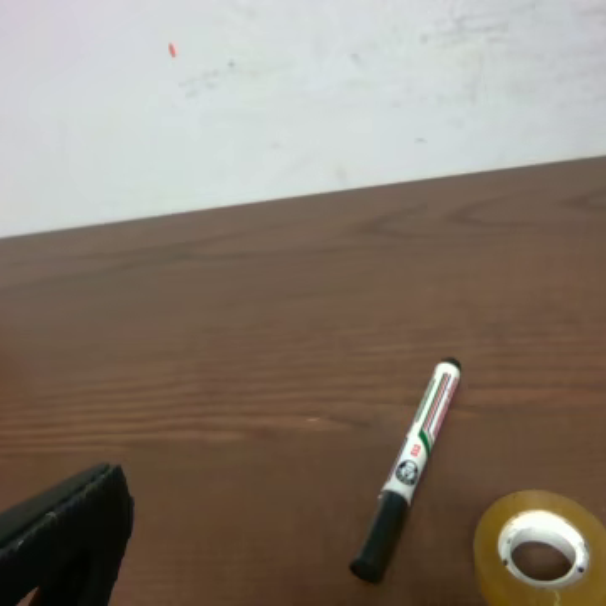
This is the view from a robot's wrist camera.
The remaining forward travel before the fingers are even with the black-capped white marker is 0.12 meters.
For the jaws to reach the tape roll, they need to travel 0.07 meters to the right, 0.11 meters down and 0.10 meters forward.
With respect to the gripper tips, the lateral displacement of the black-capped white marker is 0.01 meters to the right.
